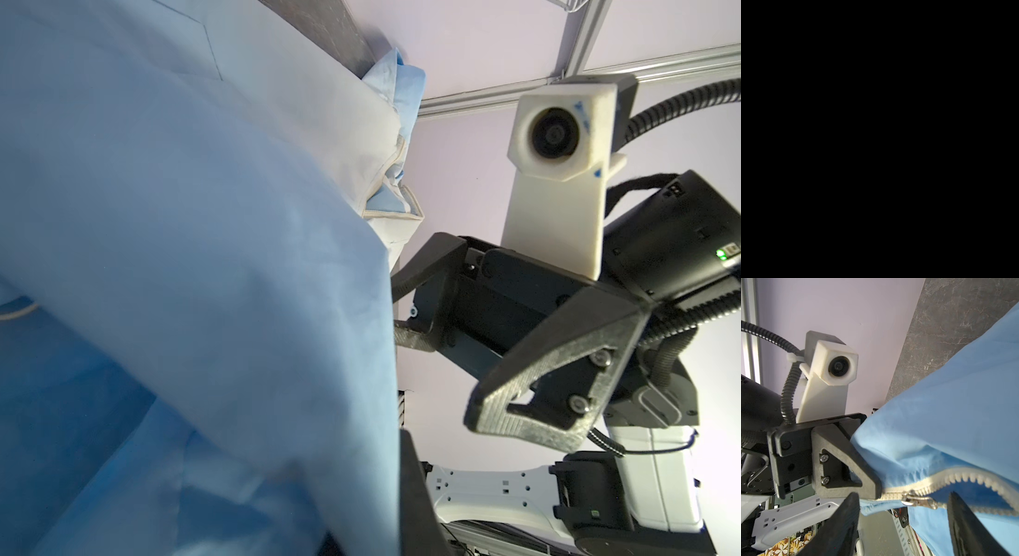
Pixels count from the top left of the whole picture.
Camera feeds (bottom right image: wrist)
<question>the small metal slider at column 915, row 500 less than 3 cm from the end effector fingertips
A. Yes
B. No</question>
<answer>A</answer>
